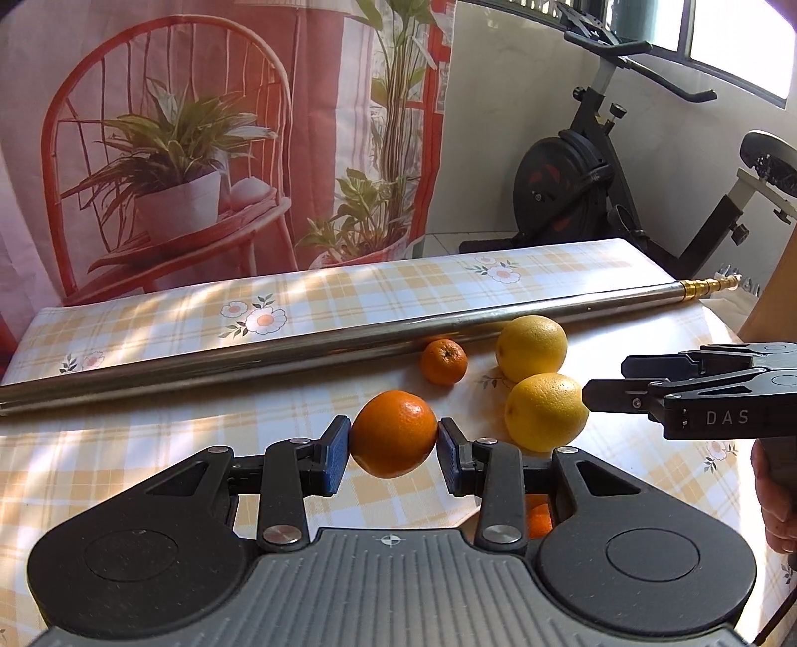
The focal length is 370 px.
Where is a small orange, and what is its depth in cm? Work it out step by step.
Pixel: (394, 432)
Edge pixels: (360, 466), (425, 402)
Apparent size = sqrt((425 - 360)^2 + (466 - 402)^2) = 91 px
True size ≈ 3.5 cm
Depth = focal length * true size / apparent size = 370 * 3.5 / 91 = 14.2 cm
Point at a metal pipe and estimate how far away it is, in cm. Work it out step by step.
Pixel: (294, 353)
Edge pixels: (365, 325), (371, 359)
Apparent size = sqrt((371 - 365)^2 + (359 - 325)^2) = 35 px
True size ≈ 2.6 cm
Depth = focal length * true size / apparent size = 370 * 2.6 / 35 = 27.5 cm
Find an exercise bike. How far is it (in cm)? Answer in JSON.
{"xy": [571, 194], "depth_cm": 103.3}
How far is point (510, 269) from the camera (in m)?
0.425
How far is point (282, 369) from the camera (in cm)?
26.4
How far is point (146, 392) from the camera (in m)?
0.237
